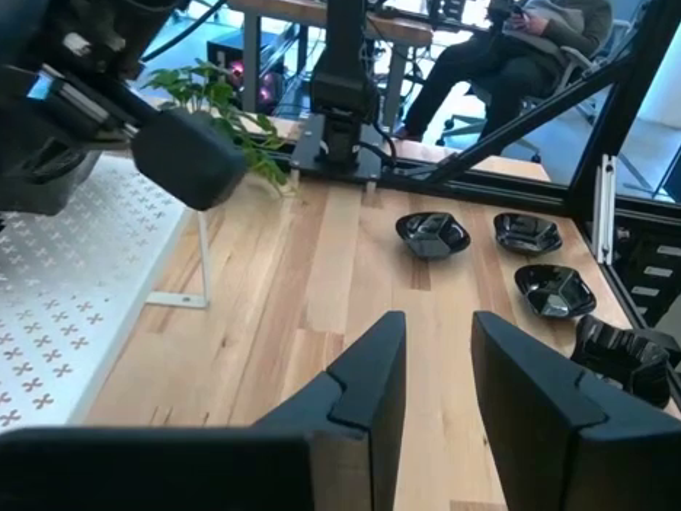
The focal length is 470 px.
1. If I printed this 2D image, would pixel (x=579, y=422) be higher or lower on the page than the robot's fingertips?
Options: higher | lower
lower
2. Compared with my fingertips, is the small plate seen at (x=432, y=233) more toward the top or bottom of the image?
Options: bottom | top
top
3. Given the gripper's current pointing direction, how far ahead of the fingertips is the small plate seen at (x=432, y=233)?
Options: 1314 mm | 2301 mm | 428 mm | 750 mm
428 mm
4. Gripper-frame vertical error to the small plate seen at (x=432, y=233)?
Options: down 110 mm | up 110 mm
down 110 mm
